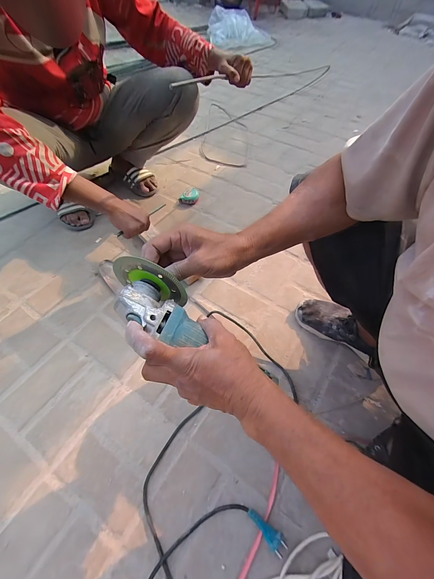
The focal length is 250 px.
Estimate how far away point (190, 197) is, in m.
0.998
